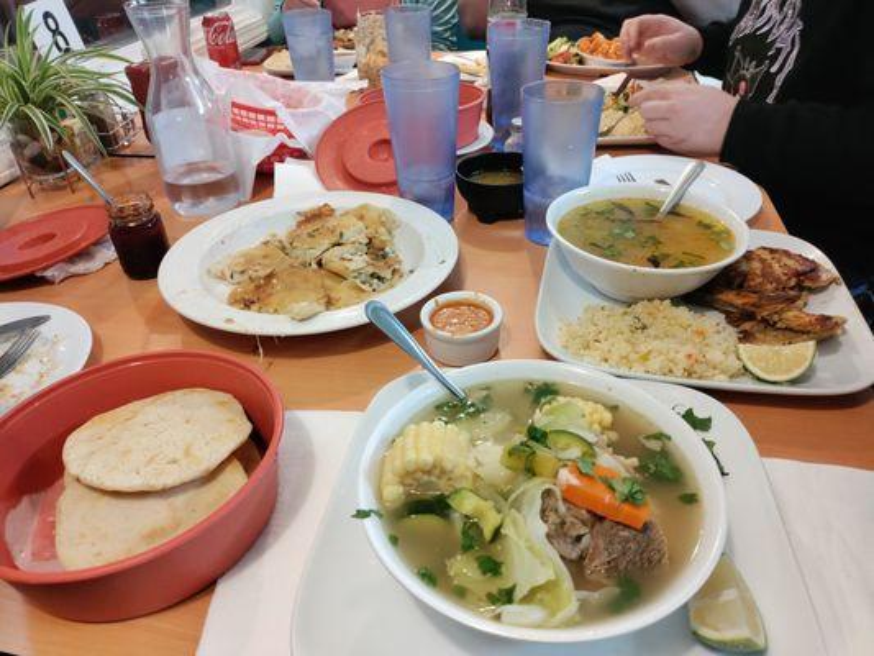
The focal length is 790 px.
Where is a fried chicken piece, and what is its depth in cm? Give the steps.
Position in the image: (774, 273)
Edge pixels: (712, 282), (837, 274)
Apparent size = √((837 − 712)² + (282 − 274)²) = 125 px
Real size ≈ 10.0 cm
Distance = focal length × real size ÷ apparent size = 790 × 10.0 ÷ 125 = 63.2 cm
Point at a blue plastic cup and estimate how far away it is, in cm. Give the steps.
Position in the image: (556, 145)
Edge pixels: (535, 241), (571, 81)
Apparent size = √((571 − 535)² + (241 − 81)²) = 164 px
Real size ≈ 15.1 cm
Distance = focal length × real size ÷ apparent size = 790 × 15.1 ÷ 164 = 72.7 cm
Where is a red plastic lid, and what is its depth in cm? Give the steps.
Position in the image: (358, 151)
Edge pixels: (353, 189), (366, 104)
Apparent size = √((366 − 353)² + (189 − 104)²) = 86 px
Real size ≈ 9.5 cm
Distance = focal length × real size ÷ apparent size = 790 × 9.5 ÷ 86 = 87.3 cm
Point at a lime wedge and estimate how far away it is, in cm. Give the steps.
Position in the image: (727, 612)
Edge pixels: (714, 569), (745, 653)
Apparent size = √((745 − 714)² + (653 − 569)²) = 90 px
Real size ≈ 4.7 cm
Distance = focal length × real size ÷ apparent size = 790 × 4.7 ÷ 90 = 41.3 cm
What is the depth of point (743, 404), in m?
0.56
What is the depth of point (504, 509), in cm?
44.8
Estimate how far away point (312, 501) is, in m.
0.50
